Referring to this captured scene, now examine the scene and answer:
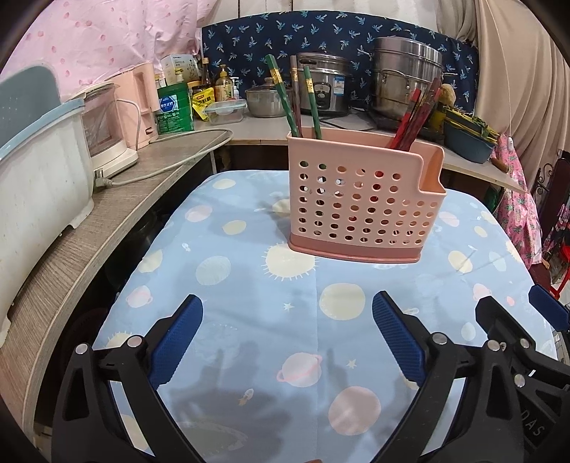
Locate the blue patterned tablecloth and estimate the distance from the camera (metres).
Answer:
[249,278], 0.250 metres

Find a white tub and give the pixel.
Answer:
[39,178]

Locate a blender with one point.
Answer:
(107,132)

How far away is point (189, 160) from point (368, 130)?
55.5 cm

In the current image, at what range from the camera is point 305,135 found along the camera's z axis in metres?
0.242

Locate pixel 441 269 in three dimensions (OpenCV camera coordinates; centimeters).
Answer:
(21.6, 5.3, 24.4)

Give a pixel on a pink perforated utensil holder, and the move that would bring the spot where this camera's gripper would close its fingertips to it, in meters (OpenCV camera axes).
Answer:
[360,203], offset (0.078, -0.063, 0.089)

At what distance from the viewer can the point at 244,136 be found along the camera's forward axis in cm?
55.5

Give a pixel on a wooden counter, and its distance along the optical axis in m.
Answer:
(118, 199), 0.282 m

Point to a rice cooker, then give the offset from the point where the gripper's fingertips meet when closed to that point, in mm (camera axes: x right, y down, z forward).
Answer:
[322,86], offset (134, -559, 529)

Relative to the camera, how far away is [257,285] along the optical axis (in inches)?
9.54

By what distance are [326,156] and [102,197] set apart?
1.276ft

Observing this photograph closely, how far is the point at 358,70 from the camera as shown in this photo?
0.810 meters

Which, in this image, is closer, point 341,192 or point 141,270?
point 341,192

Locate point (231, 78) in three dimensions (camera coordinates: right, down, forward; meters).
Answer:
(-0.249, -0.690, 0.799)

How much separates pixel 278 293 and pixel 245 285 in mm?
39

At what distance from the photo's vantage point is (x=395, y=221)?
0.225 meters

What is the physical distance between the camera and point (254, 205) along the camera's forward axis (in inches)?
14.24

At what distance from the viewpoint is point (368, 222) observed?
23.4 centimetres

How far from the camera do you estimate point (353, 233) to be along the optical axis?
24.7 centimetres

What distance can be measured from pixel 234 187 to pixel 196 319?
0.342m

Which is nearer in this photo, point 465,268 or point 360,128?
point 465,268

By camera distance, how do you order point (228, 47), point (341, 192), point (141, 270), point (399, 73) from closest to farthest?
point (341, 192) < point (141, 270) < point (399, 73) < point (228, 47)
